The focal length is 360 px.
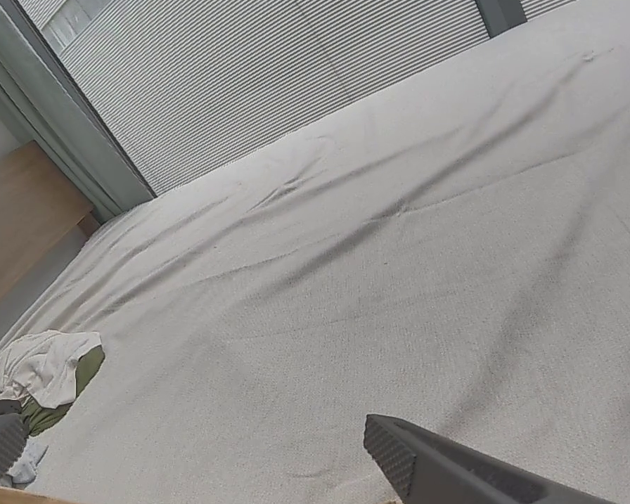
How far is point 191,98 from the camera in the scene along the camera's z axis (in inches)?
46.15

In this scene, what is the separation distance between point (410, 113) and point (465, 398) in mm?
617

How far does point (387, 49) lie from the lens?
1075 mm

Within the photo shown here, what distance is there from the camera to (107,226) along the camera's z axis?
1.255 meters

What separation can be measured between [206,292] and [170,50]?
98.4cm

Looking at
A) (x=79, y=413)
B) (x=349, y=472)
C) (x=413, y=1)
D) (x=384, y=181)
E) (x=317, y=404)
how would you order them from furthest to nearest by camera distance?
(x=413, y=1)
(x=384, y=181)
(x=79, y=413)
(x=317, y=404)
(x=349, y=472)

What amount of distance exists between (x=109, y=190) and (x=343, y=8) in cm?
106.7

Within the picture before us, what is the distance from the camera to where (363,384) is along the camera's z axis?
302mm

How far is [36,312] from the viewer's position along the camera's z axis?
82.9 centimetres

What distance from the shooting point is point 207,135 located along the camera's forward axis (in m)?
1.246

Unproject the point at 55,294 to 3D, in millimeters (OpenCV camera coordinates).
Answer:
(-738, 133, 874)

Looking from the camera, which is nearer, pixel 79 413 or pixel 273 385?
pixel 273 385

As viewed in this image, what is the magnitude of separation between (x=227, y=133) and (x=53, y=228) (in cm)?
74.8

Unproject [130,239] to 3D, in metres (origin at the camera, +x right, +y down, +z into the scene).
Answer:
(-0.528, -0.035, 0.962)

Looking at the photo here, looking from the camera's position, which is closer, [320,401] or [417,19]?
[320,401]

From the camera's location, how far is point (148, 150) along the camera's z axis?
1.286 meters

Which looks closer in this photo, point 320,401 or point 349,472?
point 349,472

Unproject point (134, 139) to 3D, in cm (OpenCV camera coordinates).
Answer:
(-68.3, -44.7, 126.1)

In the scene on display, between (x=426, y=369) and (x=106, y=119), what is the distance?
1.421 metres

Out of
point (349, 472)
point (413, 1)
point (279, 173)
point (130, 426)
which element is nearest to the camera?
point (349, 472)

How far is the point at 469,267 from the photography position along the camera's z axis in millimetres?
354

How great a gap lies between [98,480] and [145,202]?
1196 millimetres

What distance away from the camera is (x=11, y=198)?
97.3 centimetres
